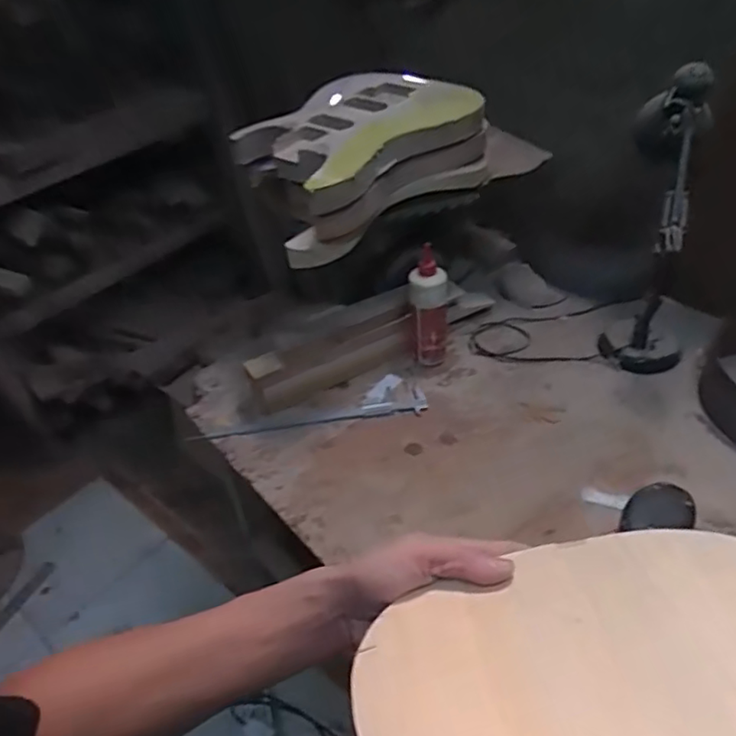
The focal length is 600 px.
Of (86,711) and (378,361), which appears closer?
(86,711)

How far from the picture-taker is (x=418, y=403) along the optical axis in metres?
1.07

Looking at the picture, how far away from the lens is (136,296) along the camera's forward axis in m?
1.99

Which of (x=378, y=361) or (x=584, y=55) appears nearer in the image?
(x=378, y=361)

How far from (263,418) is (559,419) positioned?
511 millimetres

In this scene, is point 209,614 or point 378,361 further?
point 378,361

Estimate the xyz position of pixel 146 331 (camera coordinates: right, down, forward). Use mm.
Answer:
(-708, -114, 1961)

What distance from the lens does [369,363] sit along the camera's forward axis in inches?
44.75

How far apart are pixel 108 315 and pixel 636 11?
160.3 cm

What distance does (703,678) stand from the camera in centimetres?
31.5

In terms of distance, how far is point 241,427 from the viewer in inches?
41.50

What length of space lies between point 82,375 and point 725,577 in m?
1.81

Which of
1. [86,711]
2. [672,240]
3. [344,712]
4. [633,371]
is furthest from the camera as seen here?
[344,712]

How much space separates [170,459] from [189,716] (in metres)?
1.57

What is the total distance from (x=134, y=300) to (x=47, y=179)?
56.0 centimetres

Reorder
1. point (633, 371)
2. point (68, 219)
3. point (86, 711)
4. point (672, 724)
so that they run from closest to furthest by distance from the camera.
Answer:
point (672, 724) → point (86, 711) → point (633, 371) → point (68, 219)

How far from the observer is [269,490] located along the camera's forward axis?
0.95m

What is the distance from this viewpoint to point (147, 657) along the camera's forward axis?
15.33 inches

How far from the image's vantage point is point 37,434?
1.89 meters

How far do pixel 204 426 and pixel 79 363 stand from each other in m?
0.94

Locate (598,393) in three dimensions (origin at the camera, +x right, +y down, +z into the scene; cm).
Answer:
(40.2, 4.7, 104.6)

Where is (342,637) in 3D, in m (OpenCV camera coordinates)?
(-0.018, 0.186, 0.406)

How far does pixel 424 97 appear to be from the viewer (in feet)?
3.43
